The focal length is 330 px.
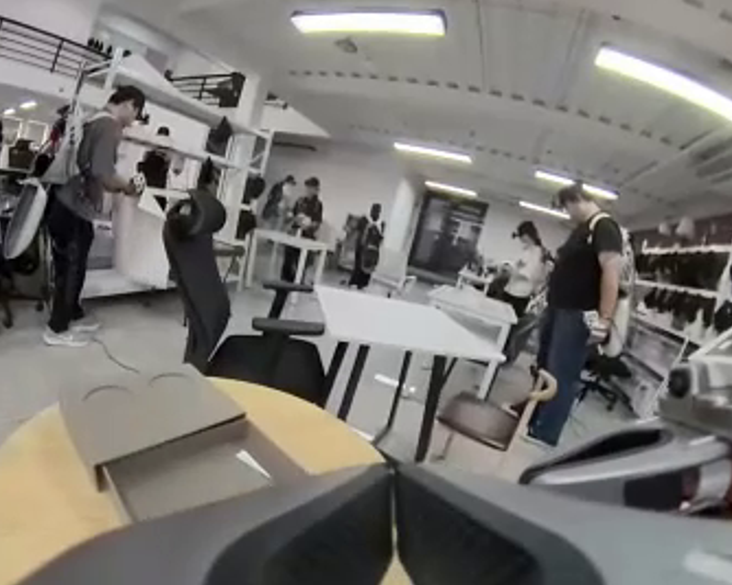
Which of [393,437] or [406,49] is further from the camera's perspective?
[406,49]

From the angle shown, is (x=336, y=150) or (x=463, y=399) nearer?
(x=463, y=399)

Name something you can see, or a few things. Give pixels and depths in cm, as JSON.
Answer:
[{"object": "box", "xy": [161, 437], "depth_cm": 39.2}]

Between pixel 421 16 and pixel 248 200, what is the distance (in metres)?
2.941

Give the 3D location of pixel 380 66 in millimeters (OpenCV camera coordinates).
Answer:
(143, -2570, 3359)

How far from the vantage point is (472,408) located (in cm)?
145.5

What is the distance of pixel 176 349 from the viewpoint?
220.0 cm

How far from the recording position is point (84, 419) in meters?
0.366

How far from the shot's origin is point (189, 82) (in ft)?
24.743

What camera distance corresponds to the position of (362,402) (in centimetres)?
215.3

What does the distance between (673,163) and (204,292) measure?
4.748 m

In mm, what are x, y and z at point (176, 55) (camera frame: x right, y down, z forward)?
(-5504, -6872, 7748)

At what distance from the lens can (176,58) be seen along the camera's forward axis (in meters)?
7.753

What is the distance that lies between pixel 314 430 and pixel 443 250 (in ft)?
15.638

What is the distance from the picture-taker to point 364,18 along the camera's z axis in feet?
6.321

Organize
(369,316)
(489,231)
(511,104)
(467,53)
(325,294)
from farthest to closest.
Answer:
1. (489,231)
2. (511,104)
3. (467,53)
4. (325,294)
5. (369,316)

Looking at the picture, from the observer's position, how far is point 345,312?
4.367 feet

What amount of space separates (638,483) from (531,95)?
388.4 centimetres
